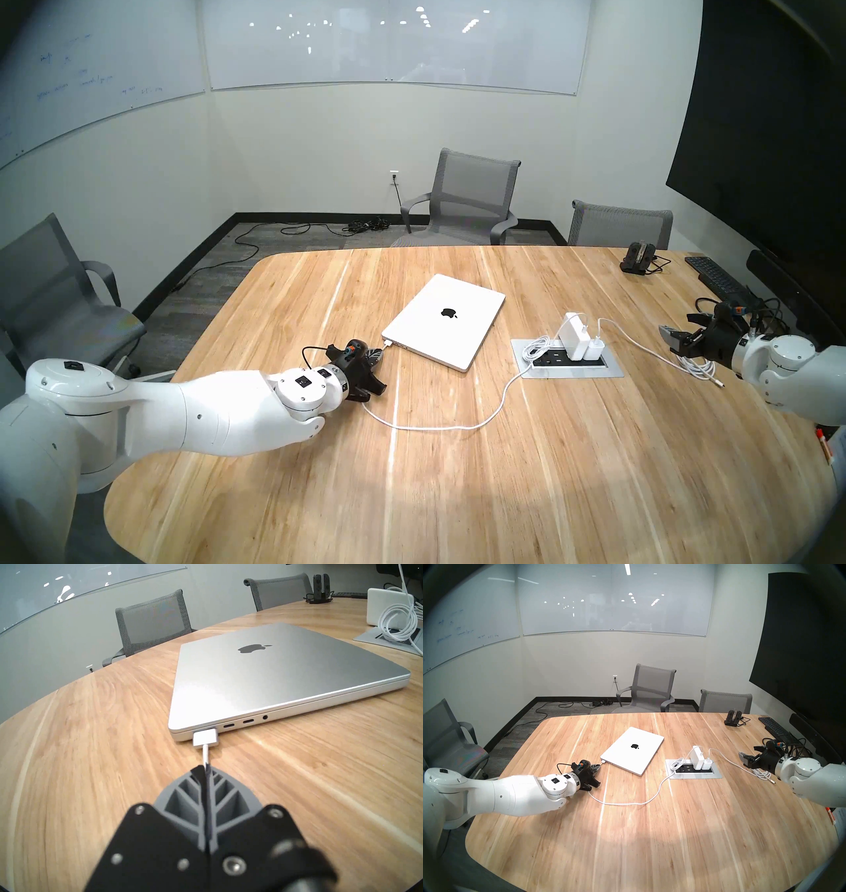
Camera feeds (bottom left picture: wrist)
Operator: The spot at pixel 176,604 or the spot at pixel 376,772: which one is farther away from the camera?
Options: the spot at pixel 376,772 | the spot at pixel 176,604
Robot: the spot at pixel 176,604
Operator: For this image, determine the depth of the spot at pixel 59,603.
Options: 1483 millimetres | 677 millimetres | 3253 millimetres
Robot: 1483 millimetres
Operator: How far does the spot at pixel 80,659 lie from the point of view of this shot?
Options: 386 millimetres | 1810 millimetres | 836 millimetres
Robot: 1810 millimetres
